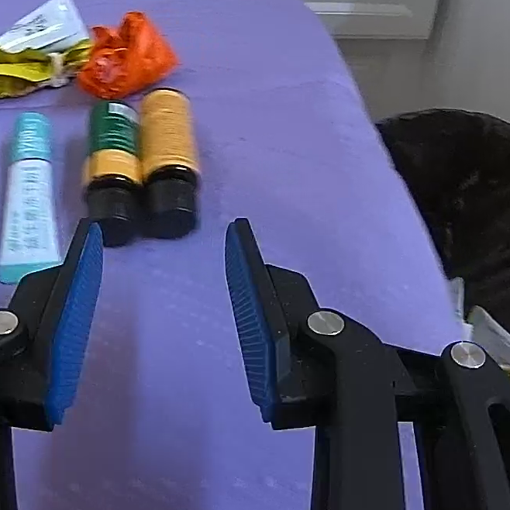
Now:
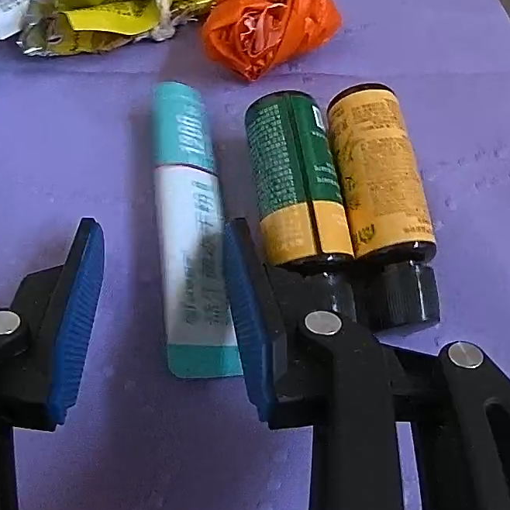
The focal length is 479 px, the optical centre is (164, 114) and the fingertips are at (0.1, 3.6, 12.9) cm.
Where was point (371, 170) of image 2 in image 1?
[151, 133]
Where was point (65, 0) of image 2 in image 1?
out of view
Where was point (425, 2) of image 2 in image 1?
[263, 46]
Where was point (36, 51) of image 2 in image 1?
out of view
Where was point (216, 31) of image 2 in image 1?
[84, 71]
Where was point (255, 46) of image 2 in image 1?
[107, 77]
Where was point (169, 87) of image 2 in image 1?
[56, 115]
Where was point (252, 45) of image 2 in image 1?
[104, 76]
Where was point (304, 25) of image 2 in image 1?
[143, 63]
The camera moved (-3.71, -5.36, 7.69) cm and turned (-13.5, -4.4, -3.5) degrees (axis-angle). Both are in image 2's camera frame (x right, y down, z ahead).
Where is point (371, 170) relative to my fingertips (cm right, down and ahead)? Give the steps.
Match in image 1: (151, 133)
Lens distortion: too large to triangulate
Depth by eye ≈ 11.8 cm
Right of the camera ≈ 5.5 cm
Down from the camera ≈ 1.5 cm
From the fingertips = (right, down, depth) - fingertips = (5.5, 1.5, 11.8) - (0.1, 3.6, 12.9) = (5.4, -2.1, -1.1) cm
Between the fingers? no
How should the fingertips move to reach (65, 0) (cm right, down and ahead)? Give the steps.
Match in image 1: out of view, so can't triangulate
Depth by eye ≈ 16.4 cm
Right of the camera = (x - centre x) × depth / focal length = (65 - 164) × 16.4 / 479 = -3.4 cm
Down from the camera = (y - centre y) × depth / focal length = (0 - 114) × 16.4 / 479 = -3.9 cm
From the fingertips = (right, down, depth) - fingertips = (-3.4, -3.9, 16.4) - (0.1, 3.6, 12.9) = (-3.5, -7.5, 3.5) cm
Between the fingers? no
